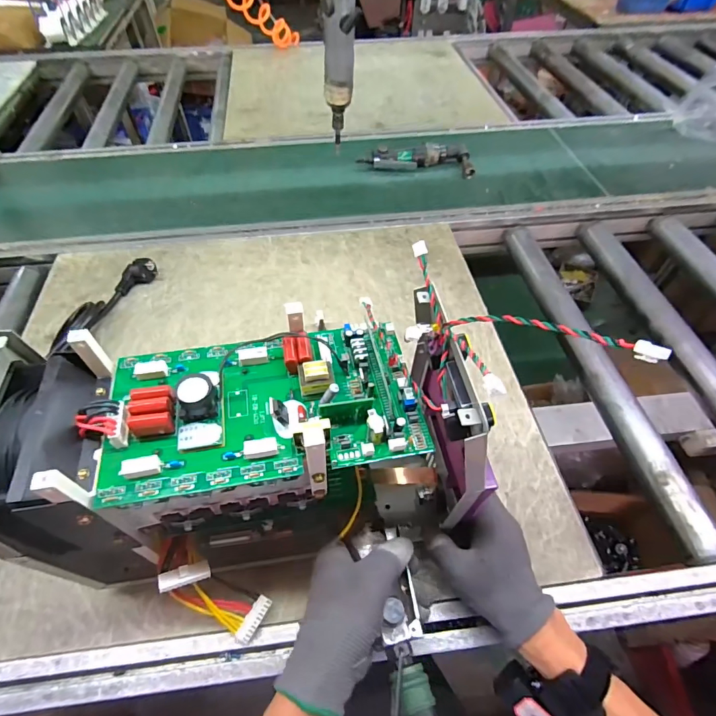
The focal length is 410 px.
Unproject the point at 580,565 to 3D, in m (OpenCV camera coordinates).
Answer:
(0.230, 0.217, 0.427)

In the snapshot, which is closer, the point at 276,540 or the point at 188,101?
the point at 276,540

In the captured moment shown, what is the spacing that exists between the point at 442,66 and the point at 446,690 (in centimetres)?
149.7

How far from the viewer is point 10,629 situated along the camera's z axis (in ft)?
1.232

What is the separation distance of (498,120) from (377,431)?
1078 millimetres

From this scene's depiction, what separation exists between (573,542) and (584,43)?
69.45 inches

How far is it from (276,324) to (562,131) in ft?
2.904

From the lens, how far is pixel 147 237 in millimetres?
750

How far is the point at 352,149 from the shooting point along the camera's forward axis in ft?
3.076

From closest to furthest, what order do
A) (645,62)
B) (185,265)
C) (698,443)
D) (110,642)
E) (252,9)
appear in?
(110,642)
(185,265)
(698,443)
(252,9)
(645,62)

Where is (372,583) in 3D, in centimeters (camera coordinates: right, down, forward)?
(1.0, 17.1, 30.3)

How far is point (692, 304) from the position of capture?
1408 millimetres

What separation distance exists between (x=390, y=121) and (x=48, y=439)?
1058mm

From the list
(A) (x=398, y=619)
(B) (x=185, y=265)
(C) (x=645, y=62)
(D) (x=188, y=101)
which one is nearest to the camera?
(A) (x=398, y=619)

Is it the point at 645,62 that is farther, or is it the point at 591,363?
the point at 645,62

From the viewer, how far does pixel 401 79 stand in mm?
1197

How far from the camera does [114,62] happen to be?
55.26 inches

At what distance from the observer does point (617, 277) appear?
0.752m

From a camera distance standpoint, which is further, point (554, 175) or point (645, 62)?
point (645, 62)

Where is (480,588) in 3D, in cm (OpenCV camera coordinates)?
(10.6, 20.3, 35.5)

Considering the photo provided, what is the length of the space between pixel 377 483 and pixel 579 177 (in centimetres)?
82.3

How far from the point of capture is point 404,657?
30.4 cm

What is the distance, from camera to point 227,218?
2.623 feet
